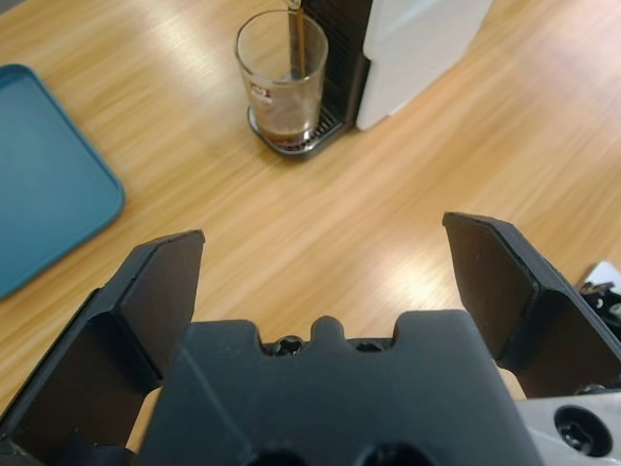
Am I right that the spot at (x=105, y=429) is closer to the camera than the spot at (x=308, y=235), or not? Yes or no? Yes.
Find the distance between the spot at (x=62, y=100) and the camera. 14.0 in.
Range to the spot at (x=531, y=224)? 12.7 in.
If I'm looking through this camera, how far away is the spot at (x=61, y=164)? 13.0 in.
